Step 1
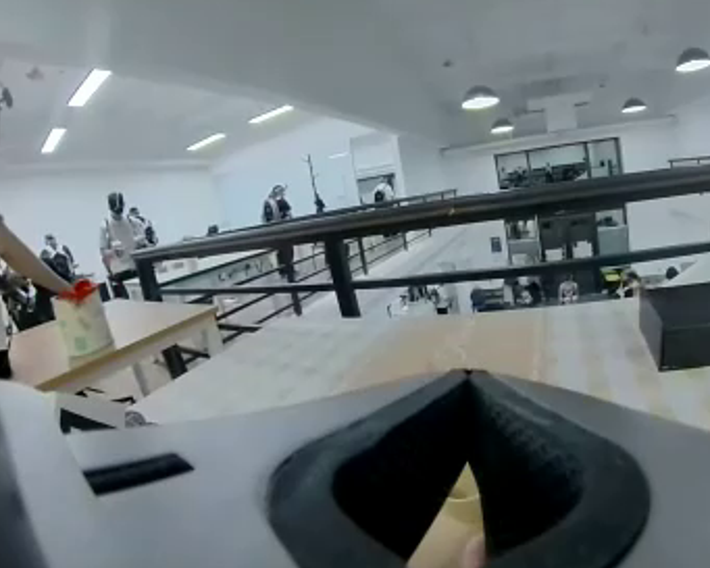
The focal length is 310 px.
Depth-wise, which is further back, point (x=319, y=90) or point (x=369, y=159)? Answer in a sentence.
Point (x=369, y=159) is further away.
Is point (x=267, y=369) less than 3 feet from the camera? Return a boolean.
true
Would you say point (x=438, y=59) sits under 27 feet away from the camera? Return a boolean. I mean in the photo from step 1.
true
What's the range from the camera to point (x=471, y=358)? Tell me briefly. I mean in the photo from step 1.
About 1.7 feet from the camera.
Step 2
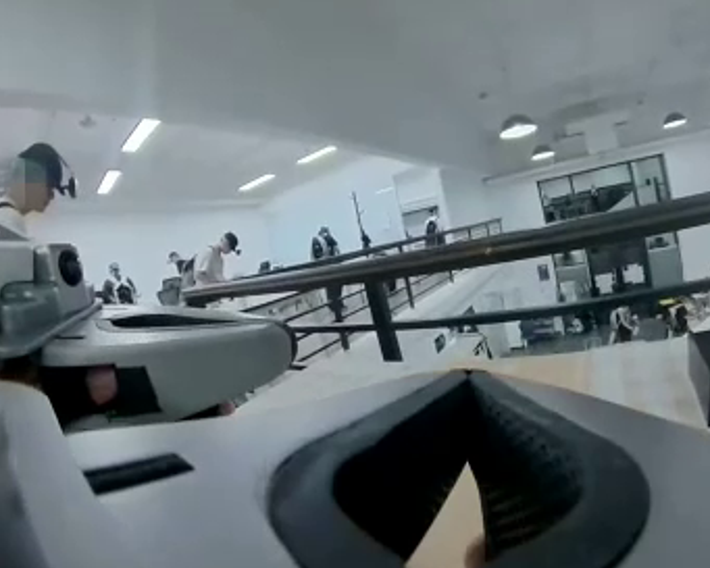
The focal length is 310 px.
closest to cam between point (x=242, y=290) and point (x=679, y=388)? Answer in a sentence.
Point (x=679, y=388) is closest.
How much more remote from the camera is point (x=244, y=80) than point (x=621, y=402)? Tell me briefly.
About 6.5 feet.
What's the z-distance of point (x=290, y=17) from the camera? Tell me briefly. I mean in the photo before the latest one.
Looks like 8.0 feet.
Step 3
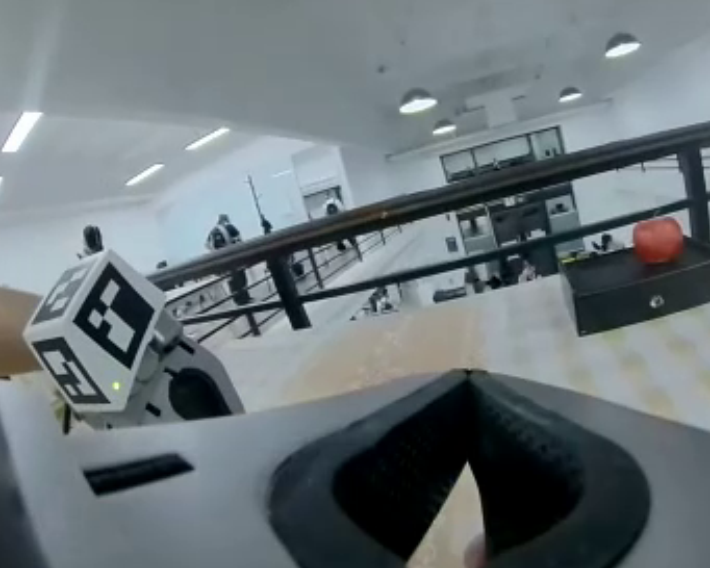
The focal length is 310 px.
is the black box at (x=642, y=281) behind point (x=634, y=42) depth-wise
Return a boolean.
false
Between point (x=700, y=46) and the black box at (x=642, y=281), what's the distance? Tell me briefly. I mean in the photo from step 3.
Best guess: 18.5 feet.
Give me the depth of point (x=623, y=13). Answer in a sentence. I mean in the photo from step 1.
It's about 6.9 feet away.
